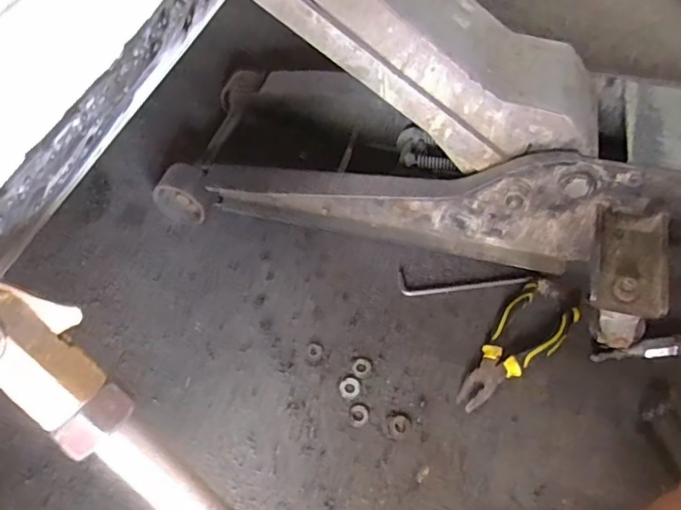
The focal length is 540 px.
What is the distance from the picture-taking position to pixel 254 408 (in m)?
0.613

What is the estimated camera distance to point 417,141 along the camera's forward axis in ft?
2.459

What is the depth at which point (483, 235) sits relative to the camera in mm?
699

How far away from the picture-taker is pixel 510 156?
0.619 m

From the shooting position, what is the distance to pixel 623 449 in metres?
0.593

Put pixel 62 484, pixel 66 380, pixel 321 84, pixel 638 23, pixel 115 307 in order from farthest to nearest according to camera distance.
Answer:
pixel 638 23, pixel 321 84, pixel 115 307, pixel 62 484, pixel 66 380

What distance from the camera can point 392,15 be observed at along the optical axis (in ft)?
1.771

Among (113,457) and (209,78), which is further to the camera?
(209,78)

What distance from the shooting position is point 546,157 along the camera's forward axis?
57.0 centimetres

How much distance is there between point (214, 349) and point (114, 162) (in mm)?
386

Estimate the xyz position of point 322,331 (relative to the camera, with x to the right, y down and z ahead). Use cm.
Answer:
(-2.2, 9.5, 66.5)

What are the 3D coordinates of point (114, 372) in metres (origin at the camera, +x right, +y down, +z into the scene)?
(-0.284, 0.148, 0.673)

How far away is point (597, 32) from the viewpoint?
42.50 inches

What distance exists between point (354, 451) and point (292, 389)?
99mm

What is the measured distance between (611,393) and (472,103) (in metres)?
0.365

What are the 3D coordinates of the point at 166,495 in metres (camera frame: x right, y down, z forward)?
(-0.056, 0.077, 0.173)

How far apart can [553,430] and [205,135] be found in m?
0.728

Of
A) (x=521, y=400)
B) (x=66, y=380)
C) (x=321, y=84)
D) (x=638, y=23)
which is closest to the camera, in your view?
(x=66, y=380)

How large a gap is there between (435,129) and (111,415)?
1.707 ft

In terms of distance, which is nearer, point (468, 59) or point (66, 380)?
point (66, 380)

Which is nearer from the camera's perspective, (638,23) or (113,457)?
(113,457)

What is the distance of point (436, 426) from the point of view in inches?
23.30

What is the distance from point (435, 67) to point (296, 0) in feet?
0.529
